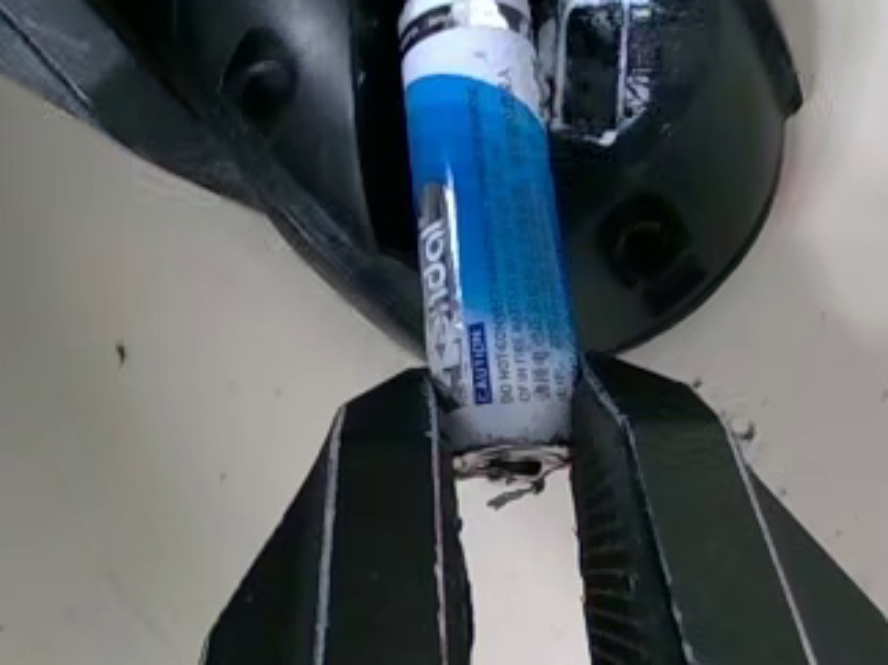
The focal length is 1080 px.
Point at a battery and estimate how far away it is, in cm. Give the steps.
Pixel: (501, 350)
Opposite edges: (418, 226), (557, 207)
Span in the image = √((557 - 418)² + (226 - 207)²) = 140 px
Physical span ≈ 1.3 cm
Distance from the camera = focal length · physical span / span in the image = 1080 · 1.3 / 140 = 10.0 cm
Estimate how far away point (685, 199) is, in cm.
11.3
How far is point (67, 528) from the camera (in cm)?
14.2
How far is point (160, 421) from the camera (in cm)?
13.9
